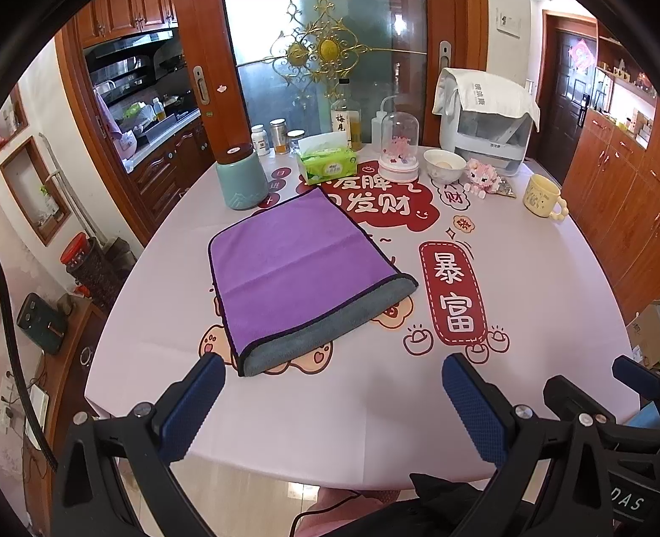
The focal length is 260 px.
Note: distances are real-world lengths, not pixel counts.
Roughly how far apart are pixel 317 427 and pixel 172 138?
6.198 feet

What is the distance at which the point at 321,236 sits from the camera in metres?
0.492

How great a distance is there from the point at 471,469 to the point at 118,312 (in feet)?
2.262

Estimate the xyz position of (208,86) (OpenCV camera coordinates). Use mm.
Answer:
(-424, -647, 673)

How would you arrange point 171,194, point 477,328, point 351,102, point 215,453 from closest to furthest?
point 215,453 < point 477,328 < point 351,102 < point 171,194

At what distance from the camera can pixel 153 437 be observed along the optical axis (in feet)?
0.179

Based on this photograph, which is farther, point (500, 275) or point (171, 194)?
point (171, 194)

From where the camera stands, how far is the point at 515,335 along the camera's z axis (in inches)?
12.87

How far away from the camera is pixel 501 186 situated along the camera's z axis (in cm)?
57.9

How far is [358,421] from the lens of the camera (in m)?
0.281

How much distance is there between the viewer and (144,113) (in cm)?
116.4

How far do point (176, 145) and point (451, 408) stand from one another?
6.549 feet

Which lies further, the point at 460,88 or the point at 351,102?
the point at 351,102

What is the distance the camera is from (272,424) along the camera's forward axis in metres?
0.284

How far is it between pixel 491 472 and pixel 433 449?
98 mm

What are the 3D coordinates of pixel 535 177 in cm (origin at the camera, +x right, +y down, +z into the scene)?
(53.4, -24.7, 49.1)

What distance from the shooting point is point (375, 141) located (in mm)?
729

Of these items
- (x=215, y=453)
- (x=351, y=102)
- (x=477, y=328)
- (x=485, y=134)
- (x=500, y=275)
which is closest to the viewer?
(x=215, y=453)

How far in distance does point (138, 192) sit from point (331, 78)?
1212mm

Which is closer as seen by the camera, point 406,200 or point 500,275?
point 500,275

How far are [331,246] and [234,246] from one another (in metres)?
0.197

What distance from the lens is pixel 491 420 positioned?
6.3 centimetres

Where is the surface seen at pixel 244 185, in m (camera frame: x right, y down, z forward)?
(-0.190, -0.185, 0.537)
